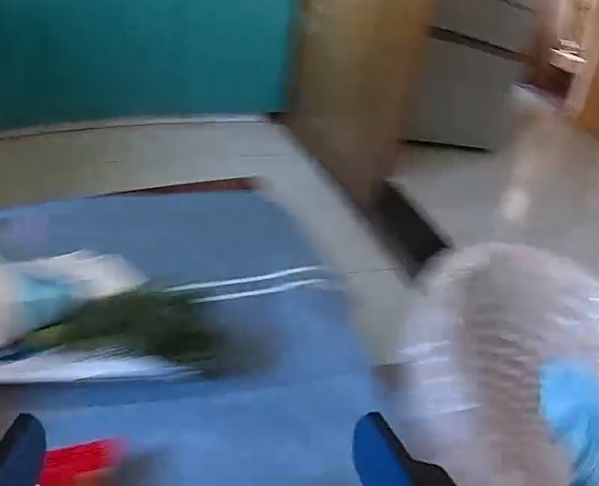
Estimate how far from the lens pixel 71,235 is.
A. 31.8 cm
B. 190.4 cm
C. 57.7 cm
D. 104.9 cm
A
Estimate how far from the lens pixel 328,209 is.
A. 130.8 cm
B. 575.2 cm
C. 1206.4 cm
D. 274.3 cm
A
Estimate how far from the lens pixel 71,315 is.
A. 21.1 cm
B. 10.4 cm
A
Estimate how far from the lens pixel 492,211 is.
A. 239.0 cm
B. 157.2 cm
B
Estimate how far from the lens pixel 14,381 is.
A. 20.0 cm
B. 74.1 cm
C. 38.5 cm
A
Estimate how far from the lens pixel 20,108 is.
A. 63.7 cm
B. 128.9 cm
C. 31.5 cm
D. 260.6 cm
B
